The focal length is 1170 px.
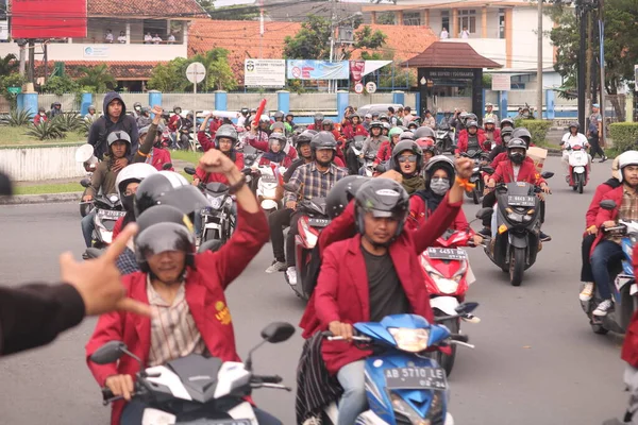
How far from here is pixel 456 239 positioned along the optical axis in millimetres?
9078

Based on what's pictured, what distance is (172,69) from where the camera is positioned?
189ft

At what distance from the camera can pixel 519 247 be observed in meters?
12.5

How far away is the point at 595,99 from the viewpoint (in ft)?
163

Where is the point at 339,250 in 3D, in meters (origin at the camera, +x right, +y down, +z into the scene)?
(0.11, 0.19, 5.95)

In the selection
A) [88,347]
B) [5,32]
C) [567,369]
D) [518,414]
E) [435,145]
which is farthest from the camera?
[5,32]

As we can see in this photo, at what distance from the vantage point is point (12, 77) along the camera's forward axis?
164 feet

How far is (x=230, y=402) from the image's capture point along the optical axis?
464 centimetres

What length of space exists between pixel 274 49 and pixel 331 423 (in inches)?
2698

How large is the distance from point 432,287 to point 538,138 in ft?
121

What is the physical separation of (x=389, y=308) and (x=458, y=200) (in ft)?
2.35

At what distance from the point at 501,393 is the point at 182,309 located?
139 inches

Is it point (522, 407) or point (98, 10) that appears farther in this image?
point (98, 10)

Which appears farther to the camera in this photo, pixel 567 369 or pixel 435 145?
pixel 435 145

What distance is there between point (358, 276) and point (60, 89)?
151 feet

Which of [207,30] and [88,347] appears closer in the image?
[88,347]

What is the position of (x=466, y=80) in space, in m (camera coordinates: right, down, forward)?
(8.19, -7.36, 64.94)

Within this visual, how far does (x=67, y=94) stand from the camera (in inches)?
1945

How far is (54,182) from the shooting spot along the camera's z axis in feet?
83.1

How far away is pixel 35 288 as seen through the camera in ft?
10.5

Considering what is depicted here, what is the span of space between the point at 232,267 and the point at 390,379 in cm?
91

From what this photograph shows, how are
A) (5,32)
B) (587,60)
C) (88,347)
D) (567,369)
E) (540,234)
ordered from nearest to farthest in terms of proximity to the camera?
(88,347)
(567,369)
(540,234)
(587,60)
(5,32)

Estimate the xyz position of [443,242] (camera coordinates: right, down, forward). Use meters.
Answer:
(0.97, 0.23, 9.05)
